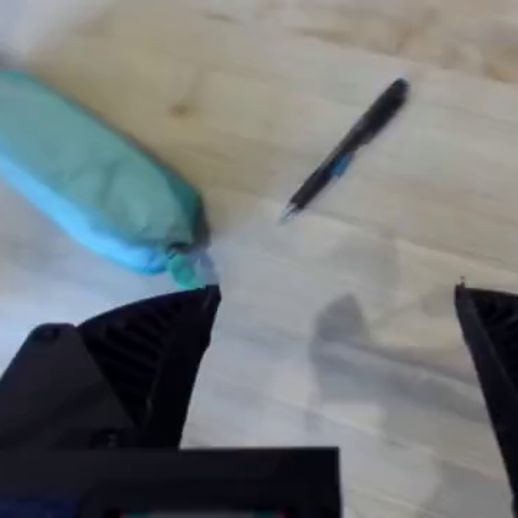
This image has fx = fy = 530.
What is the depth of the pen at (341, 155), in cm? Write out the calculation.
Real span: about 13.9 cm
Edge pixels: (288, 217), (407, 82)
Apparent span = sqrt((407 - 288)^2 + (217 - 82)^2) = 180 px
Depth = focal length * real span / apparent span = 530 * 13.9 / 180 = 40.9 cm
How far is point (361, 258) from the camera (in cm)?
40.5
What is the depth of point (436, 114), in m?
0.41
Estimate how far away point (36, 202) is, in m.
0.35
